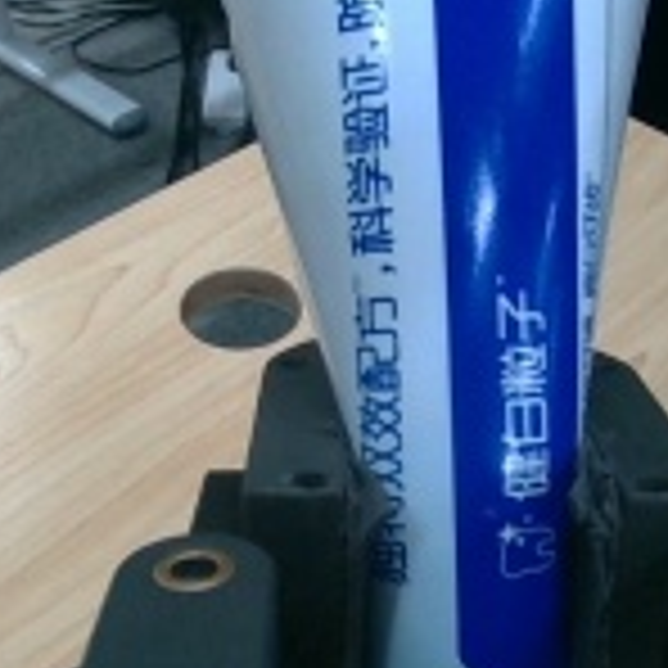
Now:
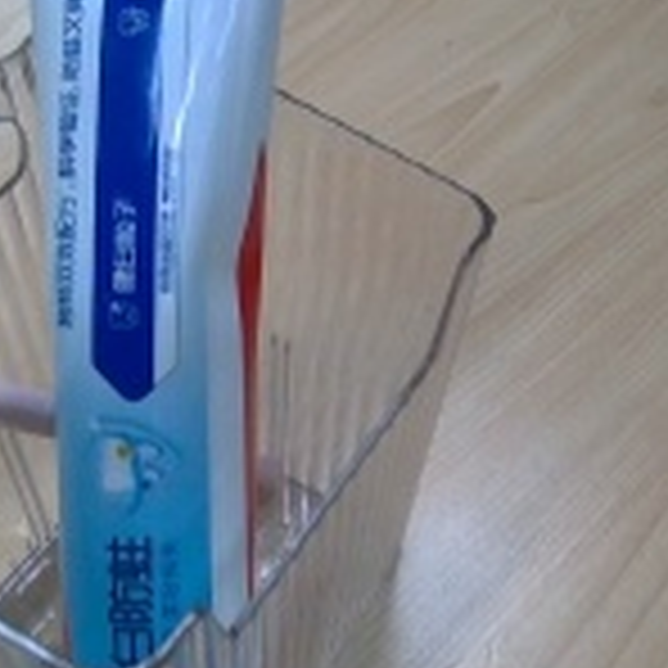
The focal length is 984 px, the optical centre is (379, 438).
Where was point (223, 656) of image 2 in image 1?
out of view
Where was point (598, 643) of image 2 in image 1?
out of view
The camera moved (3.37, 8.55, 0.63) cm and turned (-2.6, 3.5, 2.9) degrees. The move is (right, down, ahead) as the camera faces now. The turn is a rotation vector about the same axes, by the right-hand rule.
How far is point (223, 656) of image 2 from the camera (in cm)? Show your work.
In image 1: out of view, so can't triangulate
Depth by eye ≈ 14.1 cm
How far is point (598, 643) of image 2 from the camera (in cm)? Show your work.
In image 1: out of view, so can't triangulate
Depth by eye ≈ 24.1 cm
